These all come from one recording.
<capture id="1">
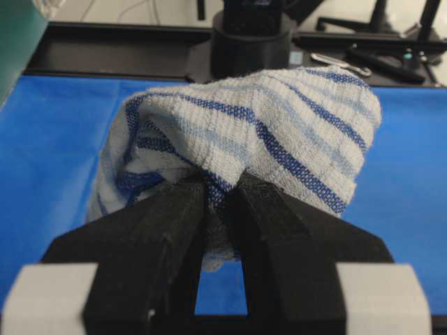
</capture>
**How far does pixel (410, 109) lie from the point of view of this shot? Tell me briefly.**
Approximately 68.5cm.

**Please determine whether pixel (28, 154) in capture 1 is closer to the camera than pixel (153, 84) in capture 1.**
yes

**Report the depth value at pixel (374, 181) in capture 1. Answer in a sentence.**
That's 56.7cm.

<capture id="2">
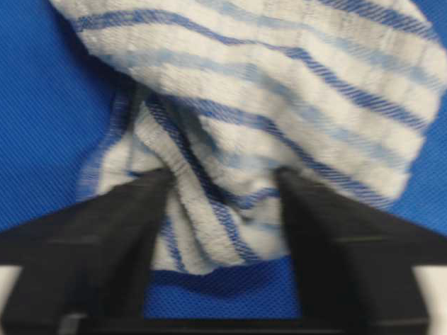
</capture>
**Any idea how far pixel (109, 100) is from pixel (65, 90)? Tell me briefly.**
Close to 1.7cm.

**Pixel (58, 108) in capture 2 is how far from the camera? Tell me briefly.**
Around 16.7cm.

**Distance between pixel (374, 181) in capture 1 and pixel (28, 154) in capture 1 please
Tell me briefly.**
Around 45.6cm.

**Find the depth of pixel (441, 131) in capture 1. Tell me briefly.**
64.7cm.

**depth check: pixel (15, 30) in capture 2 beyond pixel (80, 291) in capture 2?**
yes

